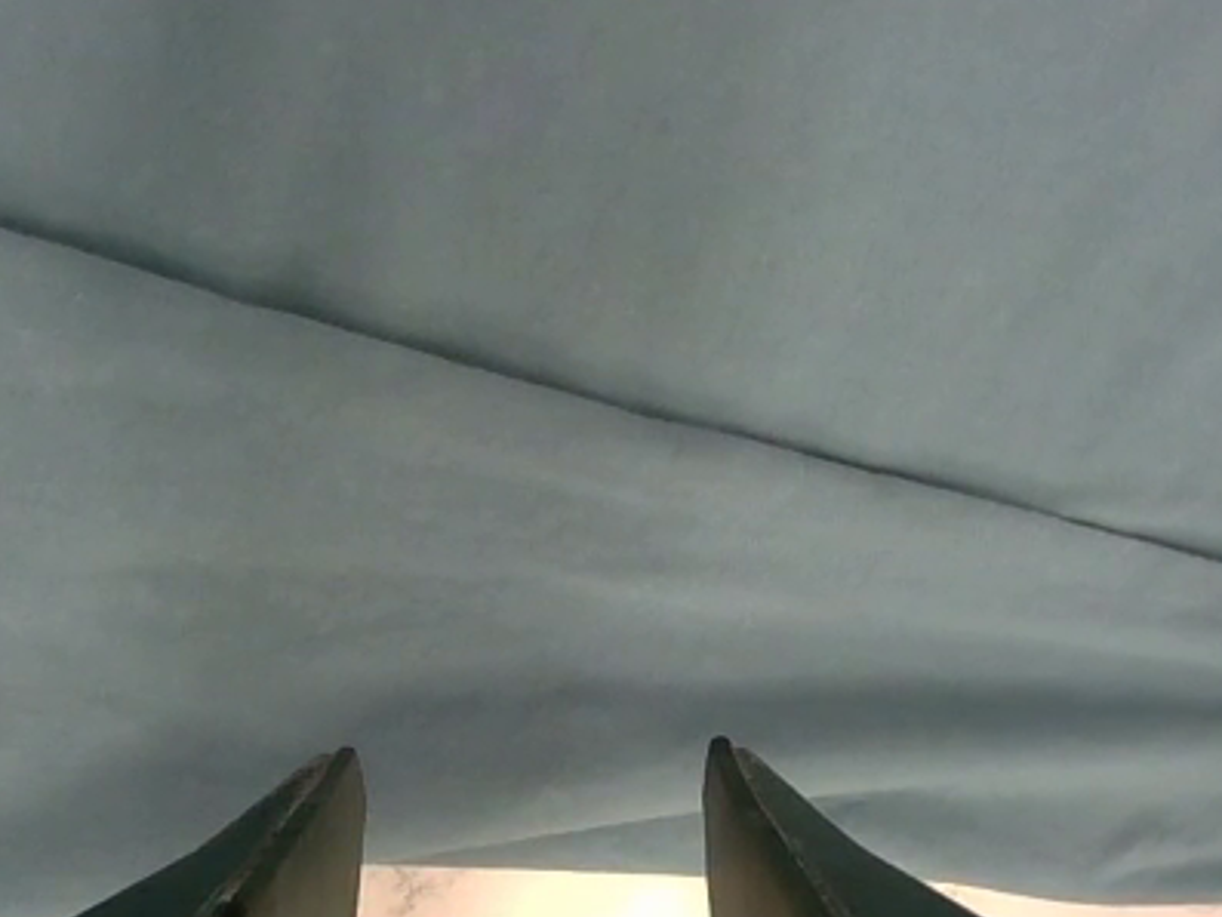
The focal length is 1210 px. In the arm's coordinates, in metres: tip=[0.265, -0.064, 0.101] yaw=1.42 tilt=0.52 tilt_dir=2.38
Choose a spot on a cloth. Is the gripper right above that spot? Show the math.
Cloth: pixel (466, 441)
Spot straight below the gripper: (378, 522)
Offset right in the image ≈ 0.018 m
Offset up in the image ≈ 0.014 m
Image right, in the arm's axes = (cos(yaw), sin(yaw)) = (cos(1.42), sin(1.42)) = (0.150, 0.989)
Image up, in the arm's axes = (-sin(yaw), cos(yaw)) = (-0.989, 0.150)
Move = offset right * image right + offset up * image up = 0.018 * (0.150, 0.989) + 0.014 * (-0.989, 0.150) = (-0.011, 0.020) m
Target = tip + move = (0.265, -0.064) + (-0.011, 0.020) = (0.254, -0.044) m
Length of the move = sqrt((-0.011)^2 + 0.020^2) = 0.023 m
Lined up (within 0.02 m)? 0.023 >= 0.02, so no
